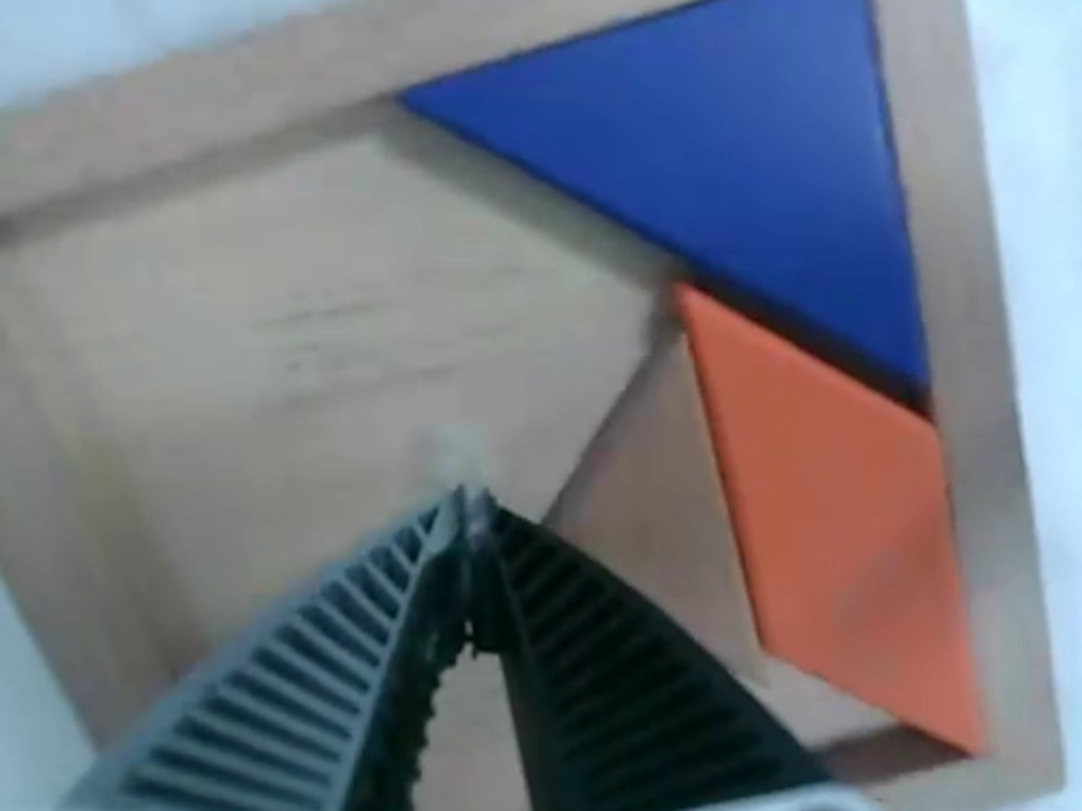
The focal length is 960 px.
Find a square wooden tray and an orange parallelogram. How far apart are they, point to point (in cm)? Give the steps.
Square wooden tray: at (375, 47), depth ≈ 9.7 cm
Orange parallelogram: at (823, 507), depth ≈ 11.1 cm
Gap across the image ≈ 6.9 cm
Depth gap = 11.1 − 9.7 = 1.4 cm
Total distance = √(gap across the image² + depth gap²) = √(6.9² + 1.4²) = 7.0 cm
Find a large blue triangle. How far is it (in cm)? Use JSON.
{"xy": [716, 141], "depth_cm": 9.9}
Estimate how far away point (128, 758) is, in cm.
8.1
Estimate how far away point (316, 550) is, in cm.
11.9
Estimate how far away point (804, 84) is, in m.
0.098
